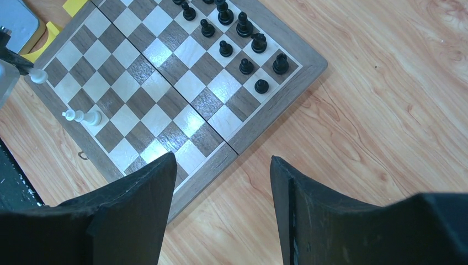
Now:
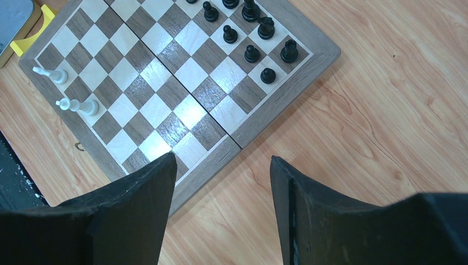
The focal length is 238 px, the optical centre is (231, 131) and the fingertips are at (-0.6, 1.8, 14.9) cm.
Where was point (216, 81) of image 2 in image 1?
[213, 92]
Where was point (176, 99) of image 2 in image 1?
[176, 109]
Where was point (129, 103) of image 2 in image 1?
[131, 113]
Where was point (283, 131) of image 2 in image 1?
[277, 137]
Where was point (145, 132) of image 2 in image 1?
[147, 140]
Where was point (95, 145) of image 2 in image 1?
[97, 153]
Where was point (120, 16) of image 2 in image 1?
[122, 32]
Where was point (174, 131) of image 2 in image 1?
[174, 139]
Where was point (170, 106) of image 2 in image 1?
[170, 116]
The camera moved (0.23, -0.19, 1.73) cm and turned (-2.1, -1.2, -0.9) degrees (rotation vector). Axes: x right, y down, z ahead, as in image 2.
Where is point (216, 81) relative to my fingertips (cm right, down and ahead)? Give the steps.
Match in image 1: (213, 92)
Lens distortion: small
Without the rotation = (213, 92) rotated by (2.1, 1.2, 0.9) degrees = (219, 83)
Shift in x = 219 - 216 = 3 px, too small to triangulate
Depth by eye ≈ 26.0 cm
Right of the camera = (x - centre x) × depth / focal length = (216 - 231) × 26.0 / 238 = -1.6 cm
Down from the camera = (y - centre y) × depth / focal length = (81 - 131) × 26.0 / 238 = -5.5 cm
Offset = (right, down, depth) - fingertips = (-1.6, -5.5, 26.0) - (-0.6, 1.8, 14.9) = (-1.0, -7.3, 11.1) cm
Would closing now pinch that exact spot? no
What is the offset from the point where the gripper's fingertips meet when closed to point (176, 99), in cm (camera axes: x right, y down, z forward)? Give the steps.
Match in image 1: (176, 109)
Lens distortion: small
Without the rotation = (176, 109) rotated by (2.1, 1.2, 0.9) degrees = (181, 99)
Shift in x = 181 - 176 = 5 px, too small to triangulate
Depth by eye ≈ 26.8 cm
Right of the camera = (x - centre x) × depth / focal length = (176 - 231) × 26.8 / 238 = -6.2 cm
Down from the camera = (y - centre y) × depth / focal length = (99 - 131) × 26.8 / 238 = -3.6 cm
Offset = (right, down, depth) - fingertips = (-6.2, -3.6, 26.8) - (-0.6, 1.8, 14.9) = (-5.6, -5.4, 11.9) cm
Would closing now pinch that exact spot? no
